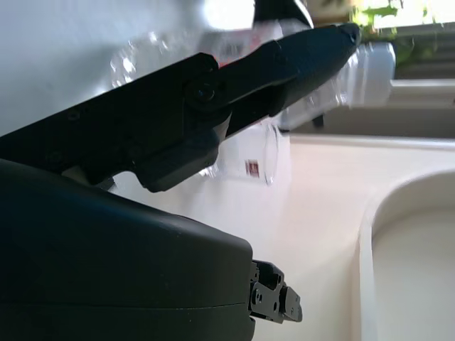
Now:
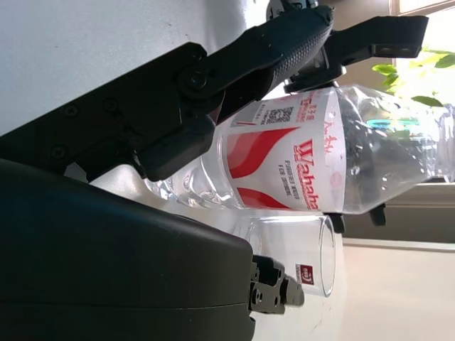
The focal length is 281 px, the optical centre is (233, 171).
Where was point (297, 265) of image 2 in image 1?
[246, 161]
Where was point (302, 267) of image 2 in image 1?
[250, 164]
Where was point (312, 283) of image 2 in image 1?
[258, 175]
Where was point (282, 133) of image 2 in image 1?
hidden
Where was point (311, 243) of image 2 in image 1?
[258, 145]
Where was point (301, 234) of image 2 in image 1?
[250, 138]
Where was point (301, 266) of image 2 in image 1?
[250, 162]
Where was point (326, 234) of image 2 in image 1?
[271, 135]
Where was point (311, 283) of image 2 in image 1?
[257, 176]
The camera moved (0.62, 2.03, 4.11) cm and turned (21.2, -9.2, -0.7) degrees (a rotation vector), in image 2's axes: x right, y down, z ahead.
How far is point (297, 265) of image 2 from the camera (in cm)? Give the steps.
Match in image 1: (246, 161)
Lens distortion: small
Corrected for the turn = (246, 161) rotated by (-21.2, 9.2, 0.7) degrees = (294, 270)
Disparity in y = 270 - 265 = 5 px, too small to triangulate
Depth by eye ≈ 25.7 cm
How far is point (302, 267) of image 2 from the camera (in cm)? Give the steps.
Match in image 1: (250, 164)
Lens distortion: small
Corrected for the turn = (250, 164) rotated by (-21.2, 9.2, 0.7) degrees = (299, 274)
Disparity in y = 274 - 267 = 7 px, too small to triangulate
Depth by eye ≈ 25.4 cm
